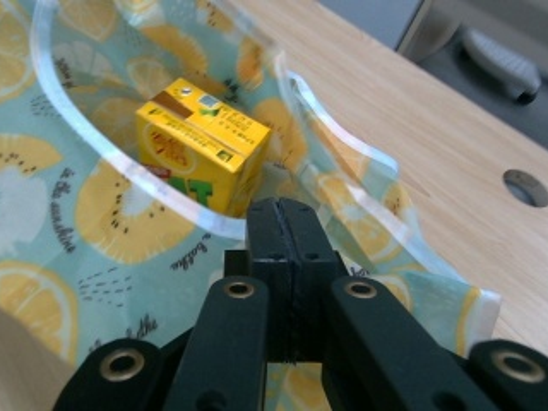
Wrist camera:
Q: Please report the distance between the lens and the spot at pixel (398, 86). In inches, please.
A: approx. 18.1 inches
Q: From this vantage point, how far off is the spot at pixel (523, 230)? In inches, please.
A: approx. 14.2 inches
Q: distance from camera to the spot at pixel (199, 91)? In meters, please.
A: approx. 0.205 meters
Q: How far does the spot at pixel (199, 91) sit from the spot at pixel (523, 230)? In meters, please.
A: approx. 0.325 meters
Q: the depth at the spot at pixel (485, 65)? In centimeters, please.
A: approx. 170.7 centimeters
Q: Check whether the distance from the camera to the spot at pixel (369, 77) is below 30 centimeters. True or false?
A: false
